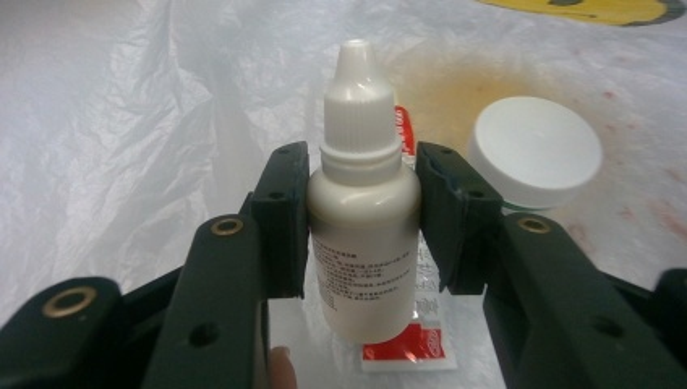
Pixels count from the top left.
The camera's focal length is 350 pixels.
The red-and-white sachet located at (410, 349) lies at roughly 13 centimeters from the camera.
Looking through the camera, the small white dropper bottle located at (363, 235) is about 9 centimeters away.
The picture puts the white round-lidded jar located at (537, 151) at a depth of 11 centimeters.
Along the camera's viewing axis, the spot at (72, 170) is 17 centimeters out.
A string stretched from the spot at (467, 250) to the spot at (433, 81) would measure 15 centimeters.
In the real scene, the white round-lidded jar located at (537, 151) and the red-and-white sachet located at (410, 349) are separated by 8 centimeters, point to point.
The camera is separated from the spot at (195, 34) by 21 centimeters.
